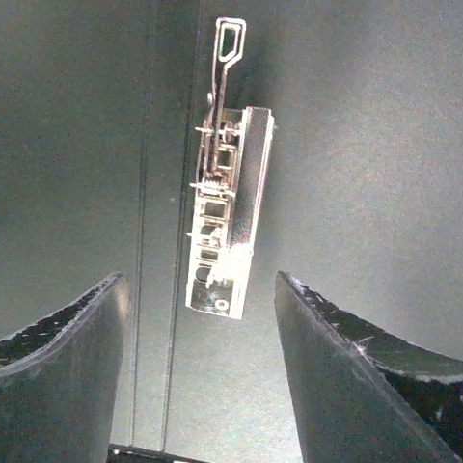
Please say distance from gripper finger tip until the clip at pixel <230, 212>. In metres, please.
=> 0.048 m
